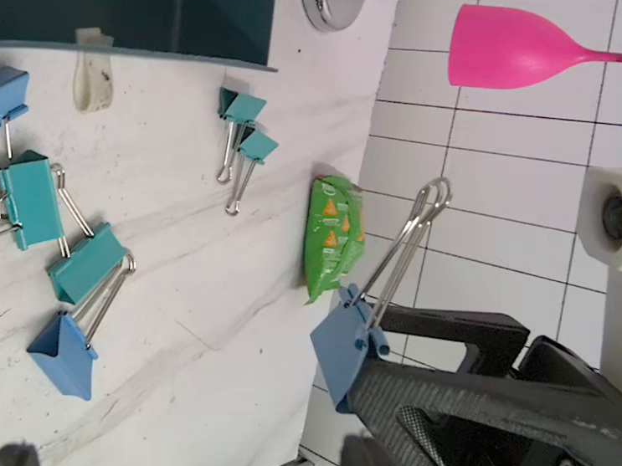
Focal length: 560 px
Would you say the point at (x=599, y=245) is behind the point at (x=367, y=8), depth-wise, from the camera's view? nope
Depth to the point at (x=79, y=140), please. approx. 13.4 in
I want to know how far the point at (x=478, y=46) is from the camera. approx. 24.3 in
